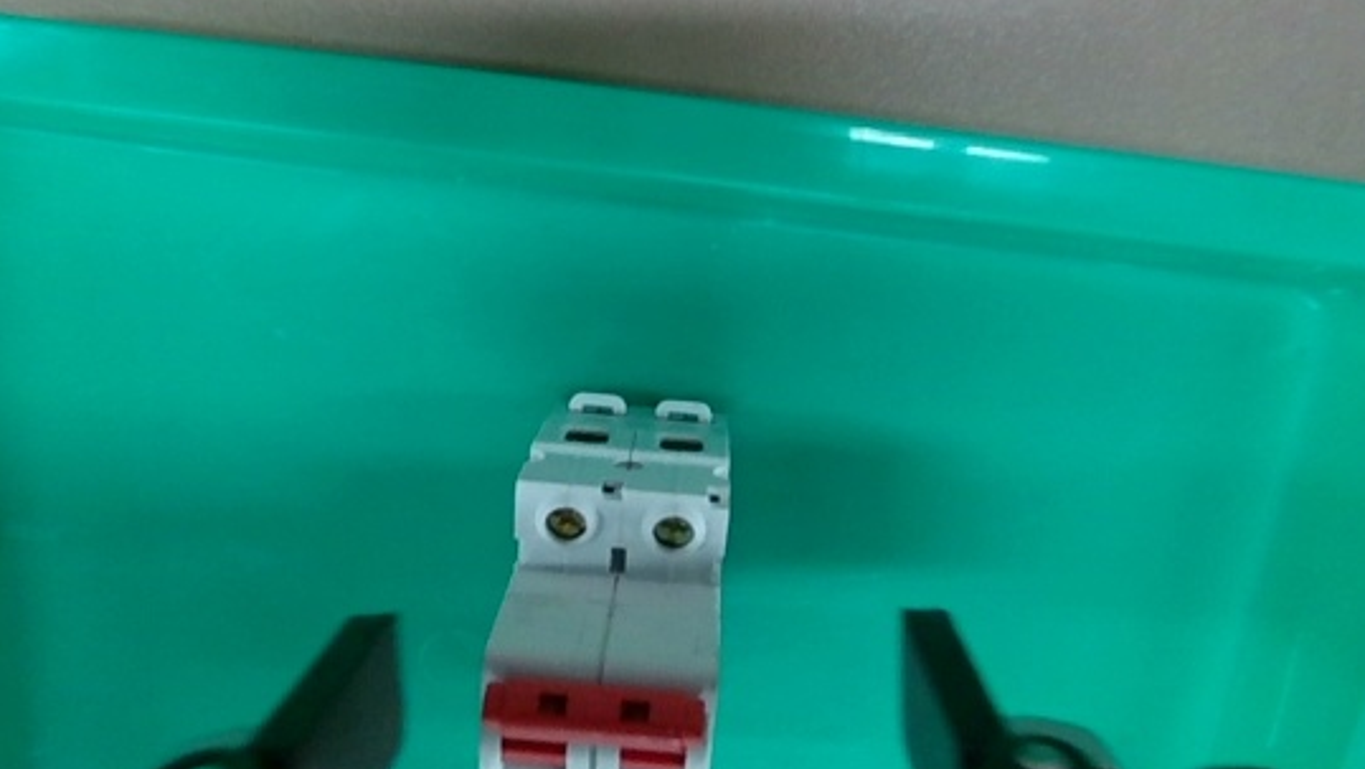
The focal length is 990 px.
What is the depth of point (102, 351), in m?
0.20
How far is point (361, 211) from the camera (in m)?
0.20
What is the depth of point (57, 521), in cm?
21.3
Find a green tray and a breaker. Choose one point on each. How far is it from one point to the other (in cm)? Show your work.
Green tray: pixel (247, 310), depth ≈ 20.1 cm
Breaker: pixel (602, 648), depth ≈ 15.0 cm
Gap across the image ≈ 9.3 cm
Depth gap = 20.1 - 15.0 = 5.1 cm
Total distance = sqrt(gap across the image^2 + depth gap^2) = sqrt(9.3^2 + 5.1^2) = 10.6 cm
